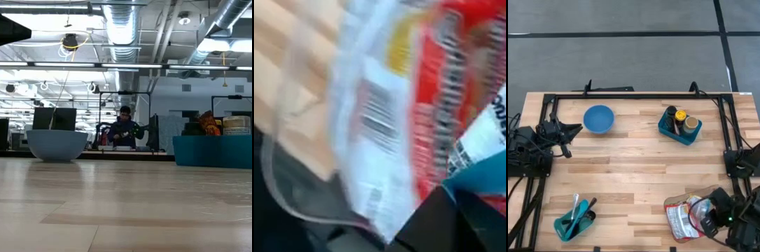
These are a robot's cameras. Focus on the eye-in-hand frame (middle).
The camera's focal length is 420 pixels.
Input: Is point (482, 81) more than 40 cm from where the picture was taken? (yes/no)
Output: No
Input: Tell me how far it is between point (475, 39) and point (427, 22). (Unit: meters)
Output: About 0.022 m
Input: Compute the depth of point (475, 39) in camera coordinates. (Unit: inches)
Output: About 6.4 in
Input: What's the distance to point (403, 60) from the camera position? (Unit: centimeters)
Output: About 16.5 cm
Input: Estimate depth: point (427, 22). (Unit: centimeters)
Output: About 15.5 cm
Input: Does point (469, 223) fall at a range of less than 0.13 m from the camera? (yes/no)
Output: Yes
